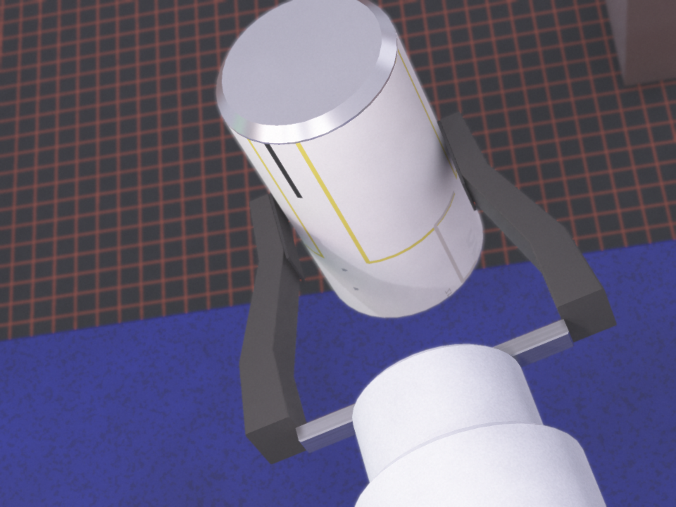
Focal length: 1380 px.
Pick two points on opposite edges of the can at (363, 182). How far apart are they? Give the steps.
Physical span ≈ 13.2 cm
Edges: (276, 7), (427, 310)
Span in pixels = √((427 - 276)² + (310 - 7)²) = 339 px
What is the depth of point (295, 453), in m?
0.47
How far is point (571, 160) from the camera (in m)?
1.70
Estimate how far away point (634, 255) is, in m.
0.74
